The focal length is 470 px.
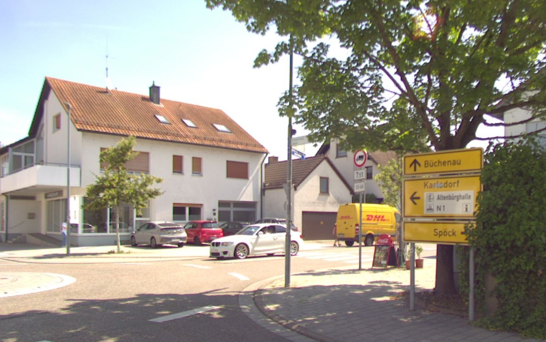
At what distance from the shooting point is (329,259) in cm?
2006

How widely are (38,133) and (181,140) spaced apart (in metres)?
12.1

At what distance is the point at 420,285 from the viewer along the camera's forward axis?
11.0 m

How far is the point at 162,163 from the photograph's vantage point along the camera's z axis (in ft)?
104

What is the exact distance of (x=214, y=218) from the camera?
33.6 meters

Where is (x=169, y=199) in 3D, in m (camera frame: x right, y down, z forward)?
(-6.80, 1.89, 31.76)

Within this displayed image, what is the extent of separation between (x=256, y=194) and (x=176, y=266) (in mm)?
18949

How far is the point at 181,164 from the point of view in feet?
107

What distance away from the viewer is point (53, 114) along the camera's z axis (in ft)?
112

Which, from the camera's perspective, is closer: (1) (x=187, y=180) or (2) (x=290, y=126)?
(2) (x=290, y=126)

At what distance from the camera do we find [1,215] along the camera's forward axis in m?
39.8

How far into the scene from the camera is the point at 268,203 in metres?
35.6

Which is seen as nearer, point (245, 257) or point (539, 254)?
point (539, 254)

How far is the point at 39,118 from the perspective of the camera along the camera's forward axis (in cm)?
3615

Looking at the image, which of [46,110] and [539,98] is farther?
[46,110]

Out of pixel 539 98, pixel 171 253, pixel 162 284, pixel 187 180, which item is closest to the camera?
pixel 539 98

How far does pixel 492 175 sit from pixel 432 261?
1376 centimetres

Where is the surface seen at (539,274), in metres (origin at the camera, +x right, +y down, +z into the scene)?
(3.78, 1.42, 6.28)

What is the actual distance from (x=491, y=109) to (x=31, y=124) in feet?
120

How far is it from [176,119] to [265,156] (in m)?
7.15

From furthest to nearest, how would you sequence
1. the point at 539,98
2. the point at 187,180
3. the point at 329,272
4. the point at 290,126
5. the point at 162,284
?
the point at 187,180
the point at 329,272
the point at 162,284
the point at 290,126
the point at 539,98

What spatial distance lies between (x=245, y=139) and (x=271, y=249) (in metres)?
19.2

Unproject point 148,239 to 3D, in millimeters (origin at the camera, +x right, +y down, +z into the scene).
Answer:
(-6866, 3747, 26661)
